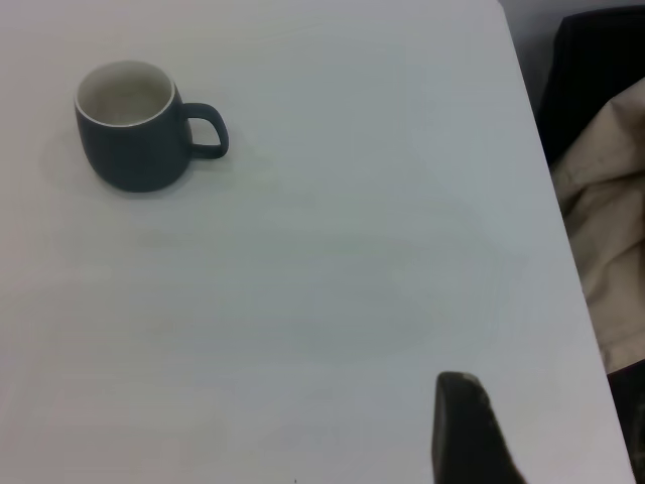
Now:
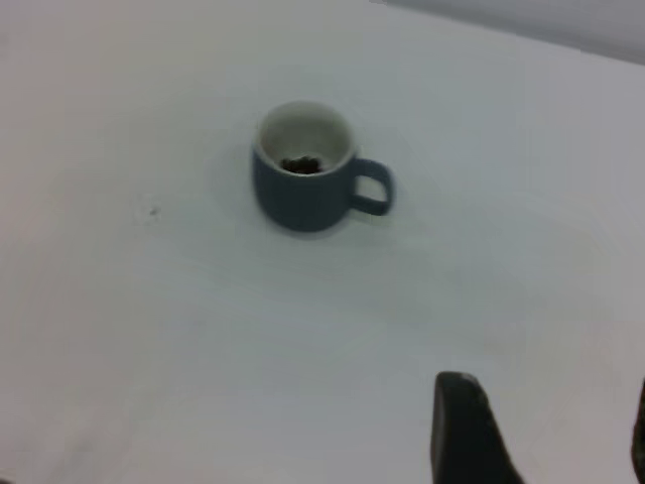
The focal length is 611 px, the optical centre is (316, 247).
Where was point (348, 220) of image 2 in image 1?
[191, 172]
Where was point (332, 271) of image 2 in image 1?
[189, 218]
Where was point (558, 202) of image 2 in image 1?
[372, 113]
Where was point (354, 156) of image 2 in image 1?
[176, 101]
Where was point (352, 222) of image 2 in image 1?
[196, 173]
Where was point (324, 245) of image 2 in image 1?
[175, 198]
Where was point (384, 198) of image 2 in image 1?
[219, 140]
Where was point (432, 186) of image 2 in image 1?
[262, 125]
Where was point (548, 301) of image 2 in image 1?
[385, 194]
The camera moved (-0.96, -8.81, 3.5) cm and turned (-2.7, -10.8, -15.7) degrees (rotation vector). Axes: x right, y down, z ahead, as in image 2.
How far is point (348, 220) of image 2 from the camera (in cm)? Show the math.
Match in image 1: (191, 172)
Lens distortion: small
Corrected for the turn = (191, 172) rotated by (2.7, 10.8, 15.7) degrees = (334, 129)
Disparity in y = 129 - 220 = -91 px
Pixels from centre = 129 - 247 = -118 px
Depth = (focal length · move down - pixels from centre · move ahead) / disparity = (611 · (-8.81) - (-118) · 3.5) / (-91) = (-5382.91 - (-413)) / (-91) = -4969.91 / (-91) = 54.6 cm
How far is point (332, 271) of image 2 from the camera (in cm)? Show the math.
Match in image 1: (189, 218)
Lens distortion: small
Corrected for the turn = (189, 218) rotated by (2.7, 10.8, 15.7) degrees = (320, 173)
Disparity in y = 173 - 271 = -98 px
Pixels from centre = 173 - 247 = -74 px
Depth = (focal length · move down - pixels from centre · move ahead) / disparity = (611 · (-8.81) - (-74) · 3.5) / (-98) = (-5382.91 - (-259)) / (-98) = -5123.91 / (-98) = 52.3 cm
